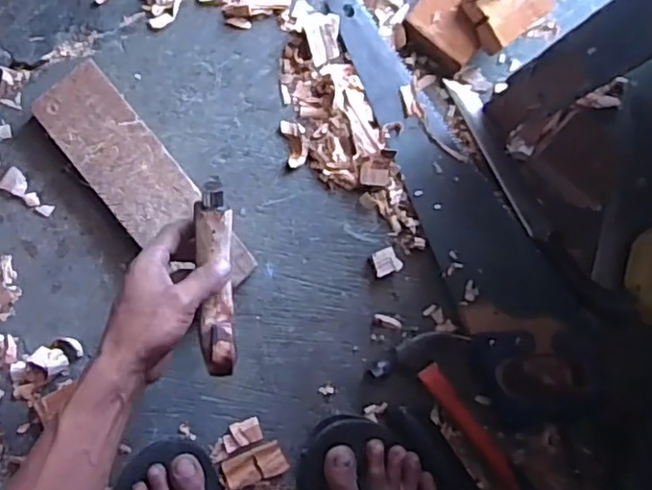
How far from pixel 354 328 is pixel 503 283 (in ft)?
0.51

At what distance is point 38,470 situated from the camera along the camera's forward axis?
39.8 centimetres

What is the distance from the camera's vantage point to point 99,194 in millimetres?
592

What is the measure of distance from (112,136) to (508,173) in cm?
40.9

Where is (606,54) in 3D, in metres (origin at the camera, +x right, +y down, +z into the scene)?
(0.208, -0.146, 0.523)

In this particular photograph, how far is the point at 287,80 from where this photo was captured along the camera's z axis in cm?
65.6

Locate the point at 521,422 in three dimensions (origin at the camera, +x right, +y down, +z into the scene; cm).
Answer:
(19.2, 18.1, 67.5)

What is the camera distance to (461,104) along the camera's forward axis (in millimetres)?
686

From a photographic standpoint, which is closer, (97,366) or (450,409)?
(97,366)

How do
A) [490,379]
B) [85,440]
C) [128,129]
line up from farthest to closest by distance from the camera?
1. [490,379]
2. [128,129]
3. [85,440]

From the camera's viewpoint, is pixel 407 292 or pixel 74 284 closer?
pixel 74 284

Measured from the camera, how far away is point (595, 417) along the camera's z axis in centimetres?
70.5

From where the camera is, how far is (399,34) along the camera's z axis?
665 mm

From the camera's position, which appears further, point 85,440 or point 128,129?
point 128,129

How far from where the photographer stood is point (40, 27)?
61.4 cm

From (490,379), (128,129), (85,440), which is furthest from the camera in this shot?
(490,379)

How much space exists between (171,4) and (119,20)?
0.190ft

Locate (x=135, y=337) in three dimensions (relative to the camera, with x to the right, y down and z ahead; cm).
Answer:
(-14.1, 6.8, 43.6)

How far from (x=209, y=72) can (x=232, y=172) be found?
4.29 inches

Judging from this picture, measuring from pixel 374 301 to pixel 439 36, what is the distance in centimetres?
27.6

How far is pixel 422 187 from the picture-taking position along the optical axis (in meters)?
0.67

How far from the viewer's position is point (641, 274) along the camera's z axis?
0.68 meters

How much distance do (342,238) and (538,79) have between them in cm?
23.0
